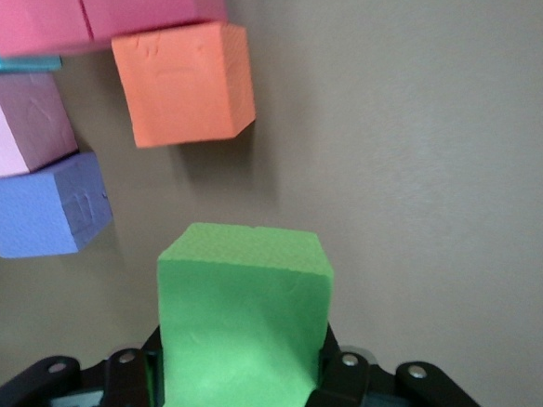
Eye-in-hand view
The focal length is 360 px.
Operator: Find the distance between the green block located at (244, 318) and the camera. (Unit: cm) A rough figure will do. Format: JSON
Robot: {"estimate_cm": 12}
Operator: Find the distance between the surface at (373, 195) and the camera. (Unit: cm) A rough figure will do. Format: JSON
Robot: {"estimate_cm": 26}
Operator: Find the distance between the orange block located at (185, 83) and the camera. (Unit: cm) A rough figure will do. Format: JSON
Robot: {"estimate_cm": 19}
Operator: Find the distance between the surface at (104, 104) and the camera. (Unit: cm) A rough figure will do. Format: JSON
Robot: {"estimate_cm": 27}
Operator: Find the distance between the surface at (303, 330) and the camera. (Unit: cm) A rough figure will do. Format: JSON
Robot: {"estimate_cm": 12}
